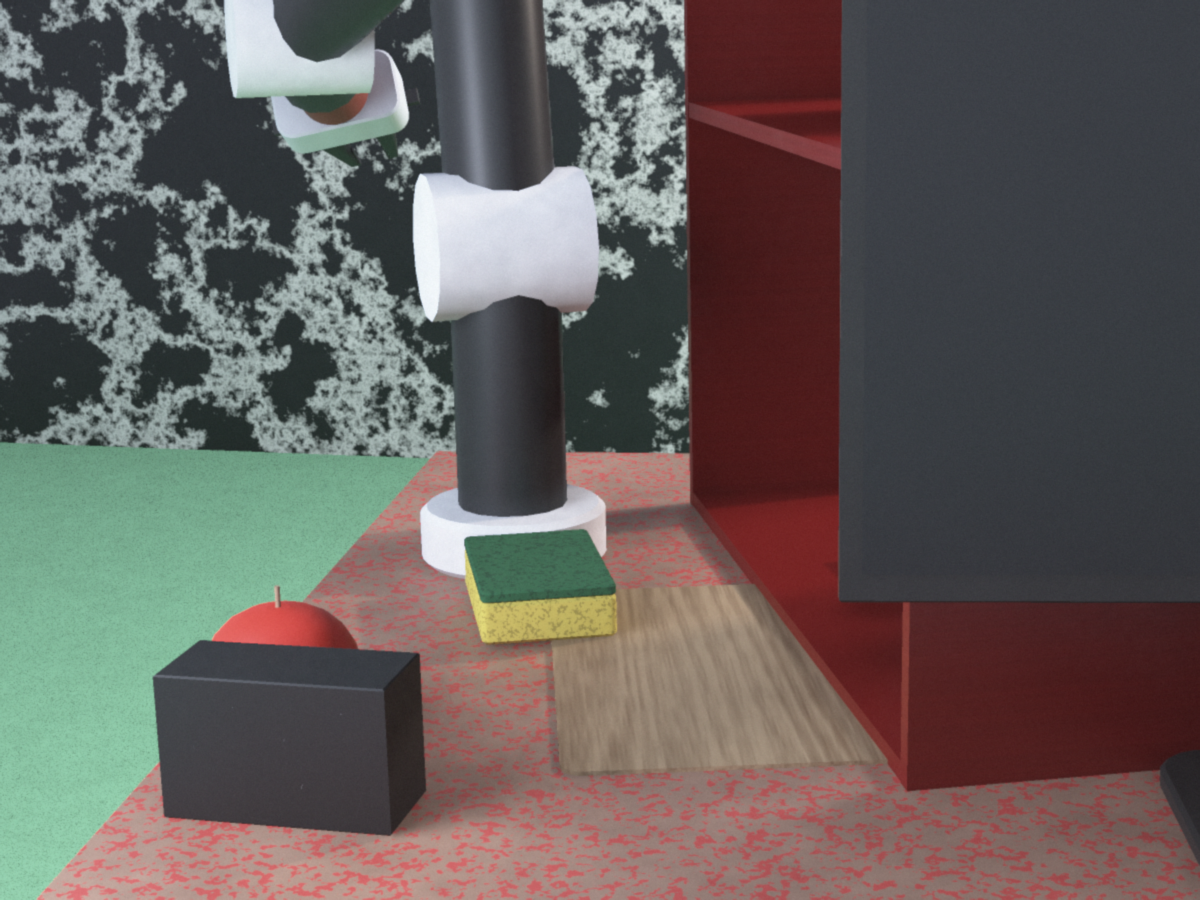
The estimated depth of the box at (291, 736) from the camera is 0.82 meters.
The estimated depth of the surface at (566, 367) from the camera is 4.29 meters.
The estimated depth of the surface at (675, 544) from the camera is 1.24 meters.
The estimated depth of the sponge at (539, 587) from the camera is 1.05 meters.
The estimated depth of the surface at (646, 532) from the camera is 1.27 meters.
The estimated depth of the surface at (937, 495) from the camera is 0.76 meters.
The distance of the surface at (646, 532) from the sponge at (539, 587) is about 0.22 meters.
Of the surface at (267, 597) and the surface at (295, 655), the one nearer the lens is the surface at (295, 655).
